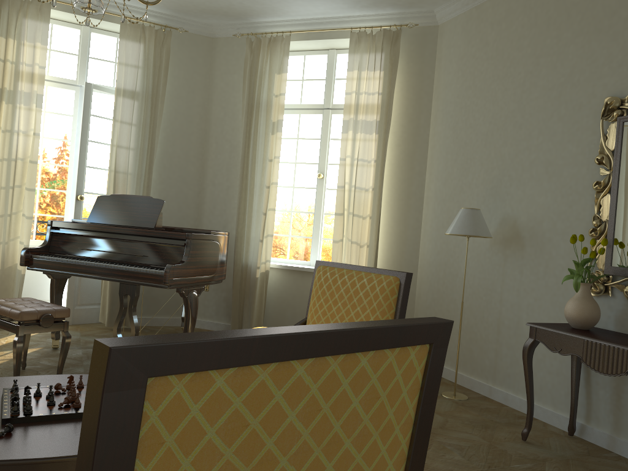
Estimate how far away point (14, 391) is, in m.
2.024
